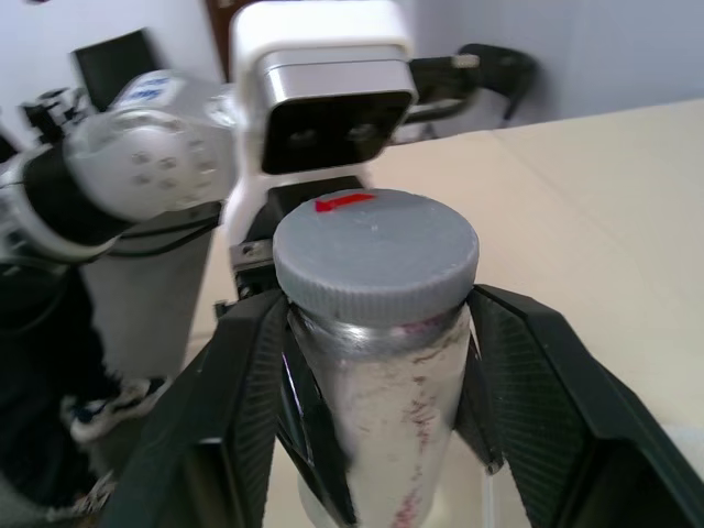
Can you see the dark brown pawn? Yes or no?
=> no
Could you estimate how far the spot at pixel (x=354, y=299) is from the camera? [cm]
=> 8.3
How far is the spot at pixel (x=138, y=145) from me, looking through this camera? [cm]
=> 19.2
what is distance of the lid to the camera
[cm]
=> 9.2
